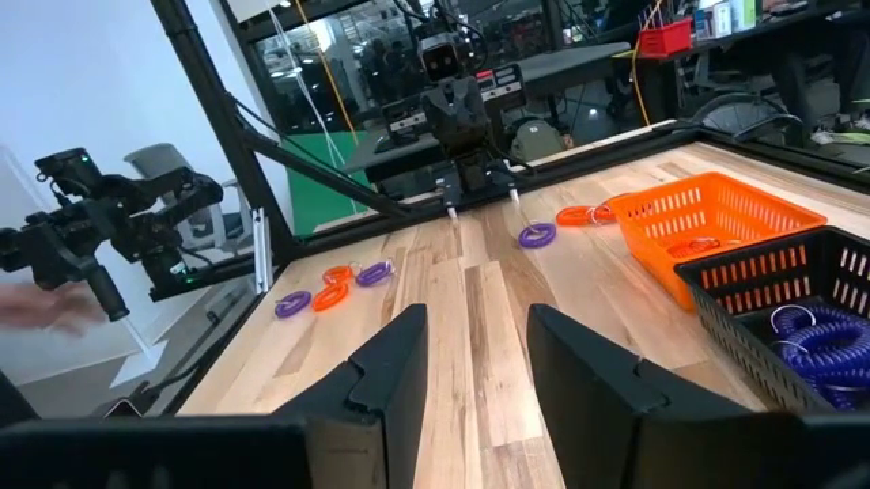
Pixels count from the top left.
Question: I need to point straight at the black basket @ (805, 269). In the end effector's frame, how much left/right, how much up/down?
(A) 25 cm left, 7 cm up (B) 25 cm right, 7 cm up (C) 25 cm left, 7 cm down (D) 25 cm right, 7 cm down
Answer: (D)

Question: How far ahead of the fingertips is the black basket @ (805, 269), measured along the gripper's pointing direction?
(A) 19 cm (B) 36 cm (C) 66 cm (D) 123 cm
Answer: (A)

